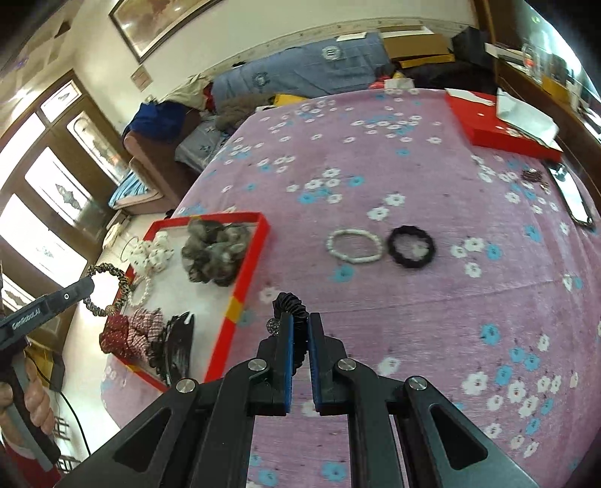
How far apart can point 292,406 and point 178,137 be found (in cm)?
198.6

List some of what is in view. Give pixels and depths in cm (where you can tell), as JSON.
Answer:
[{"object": "phone", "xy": [573, 195]}, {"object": "red box", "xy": [495, 125]}, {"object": "black hair tie", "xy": [411, 246]}, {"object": "white bead bracelet", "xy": [352, 246]}, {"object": "grey fur scrunchie", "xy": [214, 249], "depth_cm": 26.0}, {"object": "tray", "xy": [249, 270], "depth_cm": 28.5}]

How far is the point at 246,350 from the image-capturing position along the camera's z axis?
242 millimetres

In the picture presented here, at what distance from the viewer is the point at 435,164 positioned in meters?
0.292

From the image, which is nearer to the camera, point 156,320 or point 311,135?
point 156,320

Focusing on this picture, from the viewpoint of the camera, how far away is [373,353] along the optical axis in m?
0.197

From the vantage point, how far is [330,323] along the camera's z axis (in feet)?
0.750

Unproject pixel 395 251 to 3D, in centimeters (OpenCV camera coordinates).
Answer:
(11.0, -0.9, 23.9)

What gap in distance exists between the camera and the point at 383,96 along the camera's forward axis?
17.80 inches

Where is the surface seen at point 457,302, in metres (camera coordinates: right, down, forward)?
(0.163, 0.045, 0.191)

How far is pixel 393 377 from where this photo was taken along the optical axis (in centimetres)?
17.9

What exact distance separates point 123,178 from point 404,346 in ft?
13.164

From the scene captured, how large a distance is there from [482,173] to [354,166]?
0.704 feet

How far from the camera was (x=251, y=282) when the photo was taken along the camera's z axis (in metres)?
0.289

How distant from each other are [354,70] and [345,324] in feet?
5.131

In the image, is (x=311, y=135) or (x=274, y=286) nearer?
(x=274, y=286)

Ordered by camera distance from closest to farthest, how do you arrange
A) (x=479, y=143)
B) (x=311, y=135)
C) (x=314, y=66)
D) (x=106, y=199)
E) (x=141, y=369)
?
(x=141, y=369), (x=479, y=143), (x=311, y=135), (x=314, y=66), (x=106, y=199)

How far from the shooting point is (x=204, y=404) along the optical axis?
0.061 m
